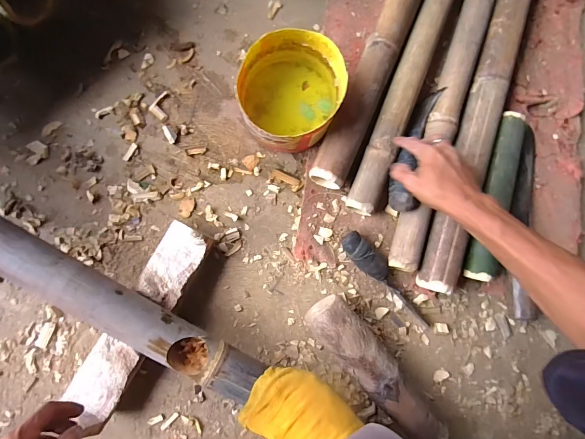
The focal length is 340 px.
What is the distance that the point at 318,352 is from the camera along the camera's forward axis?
1.759 ft

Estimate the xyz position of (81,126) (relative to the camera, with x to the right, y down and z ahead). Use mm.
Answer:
(-325, -143, 513)

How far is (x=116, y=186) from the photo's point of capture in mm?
516

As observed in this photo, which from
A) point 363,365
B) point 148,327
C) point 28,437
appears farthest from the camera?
point 363,365

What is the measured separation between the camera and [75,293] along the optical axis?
1.322ft

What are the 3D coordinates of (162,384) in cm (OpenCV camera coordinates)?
(-19.9, 25.1, 51.1)

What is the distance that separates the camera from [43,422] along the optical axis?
0.32 m

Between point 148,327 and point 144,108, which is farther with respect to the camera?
point 144,108

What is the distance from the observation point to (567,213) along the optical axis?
0.57 meters

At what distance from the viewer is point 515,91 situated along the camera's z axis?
578 mm

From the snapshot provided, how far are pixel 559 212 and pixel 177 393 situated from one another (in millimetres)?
687

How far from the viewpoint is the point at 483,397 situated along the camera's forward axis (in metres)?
0.55

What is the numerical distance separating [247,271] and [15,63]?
46.4 cm

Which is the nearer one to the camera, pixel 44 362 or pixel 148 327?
pixel 148 327

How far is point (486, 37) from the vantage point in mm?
554

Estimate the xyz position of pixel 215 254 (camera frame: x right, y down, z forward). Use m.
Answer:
(-0.122, 0.054, 0.531)

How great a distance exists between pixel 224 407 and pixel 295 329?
16.0cm

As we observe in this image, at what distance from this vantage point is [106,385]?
17.91 inches

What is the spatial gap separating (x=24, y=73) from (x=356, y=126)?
19.79 inches

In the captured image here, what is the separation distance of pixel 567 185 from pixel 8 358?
0.92 meters

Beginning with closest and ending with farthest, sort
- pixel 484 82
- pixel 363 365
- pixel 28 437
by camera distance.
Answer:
pixel 28 437 < pixel 363 365 < pixel 484 82

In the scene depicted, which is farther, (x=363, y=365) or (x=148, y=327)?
(x=363, y=365)

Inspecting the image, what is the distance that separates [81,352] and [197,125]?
38.8cm
